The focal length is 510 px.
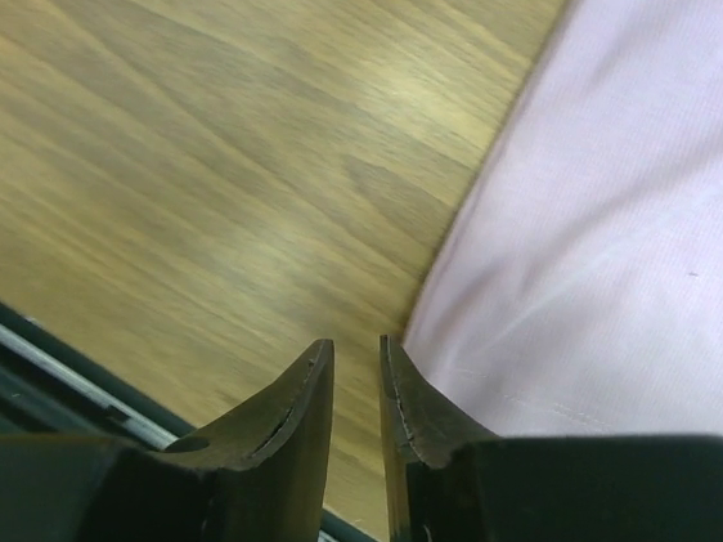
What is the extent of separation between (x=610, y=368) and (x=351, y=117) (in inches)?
4.77

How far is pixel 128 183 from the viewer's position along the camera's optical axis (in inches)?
6.92

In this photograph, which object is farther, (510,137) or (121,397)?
(121,397)

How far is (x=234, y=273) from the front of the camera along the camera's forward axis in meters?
0.178

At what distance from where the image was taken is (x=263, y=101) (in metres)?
0.167

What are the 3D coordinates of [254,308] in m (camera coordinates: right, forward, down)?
(-0.038, 0.179, 0.013)

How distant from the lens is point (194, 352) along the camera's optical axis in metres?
0.184

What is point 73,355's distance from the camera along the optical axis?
7.46 inches

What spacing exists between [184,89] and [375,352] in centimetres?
10.8

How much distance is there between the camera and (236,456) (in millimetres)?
68

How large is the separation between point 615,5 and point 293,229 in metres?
0.122

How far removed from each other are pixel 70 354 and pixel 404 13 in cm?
16.8

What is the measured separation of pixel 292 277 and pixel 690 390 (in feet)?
0.466

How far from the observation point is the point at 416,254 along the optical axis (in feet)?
0.561

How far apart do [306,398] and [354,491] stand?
107 mm

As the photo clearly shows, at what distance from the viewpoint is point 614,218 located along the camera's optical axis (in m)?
0.162

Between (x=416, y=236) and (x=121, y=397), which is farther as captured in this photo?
(x=121, y=397)

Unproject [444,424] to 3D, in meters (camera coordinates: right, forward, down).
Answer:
(0.014, 0.084, 0.026)

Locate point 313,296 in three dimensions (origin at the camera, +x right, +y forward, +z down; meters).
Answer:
(-0.017, 0.176, 0.009)

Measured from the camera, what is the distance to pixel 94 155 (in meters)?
0.175
